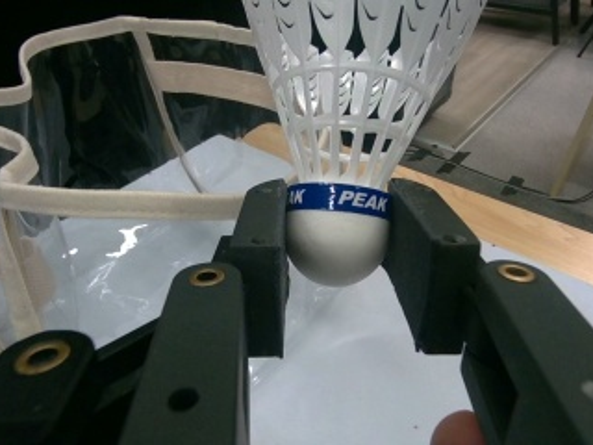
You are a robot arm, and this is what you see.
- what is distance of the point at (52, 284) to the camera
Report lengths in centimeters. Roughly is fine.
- 19 cm
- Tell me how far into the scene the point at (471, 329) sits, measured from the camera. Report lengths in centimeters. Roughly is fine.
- 8 cm
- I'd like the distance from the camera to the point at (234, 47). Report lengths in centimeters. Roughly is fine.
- 30 cm
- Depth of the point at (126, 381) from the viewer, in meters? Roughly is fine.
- 0.07 m
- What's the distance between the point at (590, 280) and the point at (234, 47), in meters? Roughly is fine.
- 0.39 m
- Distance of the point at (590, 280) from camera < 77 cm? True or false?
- true
